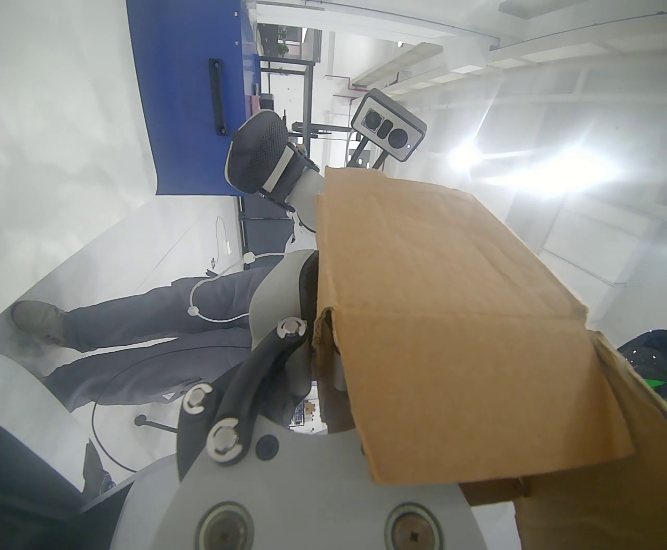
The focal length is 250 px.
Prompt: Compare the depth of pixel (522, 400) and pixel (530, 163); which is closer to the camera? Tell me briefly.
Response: Looks like pixel (522, 400).

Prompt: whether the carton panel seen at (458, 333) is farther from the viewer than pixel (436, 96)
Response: no

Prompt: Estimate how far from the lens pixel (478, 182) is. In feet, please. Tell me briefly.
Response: Somewhere near 16.7 feet.

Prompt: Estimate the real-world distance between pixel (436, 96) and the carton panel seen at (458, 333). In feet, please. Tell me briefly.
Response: Estimated: 24.6 feet.

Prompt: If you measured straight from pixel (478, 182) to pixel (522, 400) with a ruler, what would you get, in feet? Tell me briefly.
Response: They're about 20.5 feet apart.

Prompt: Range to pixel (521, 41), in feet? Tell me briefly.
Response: 12.5 feet, roughly.

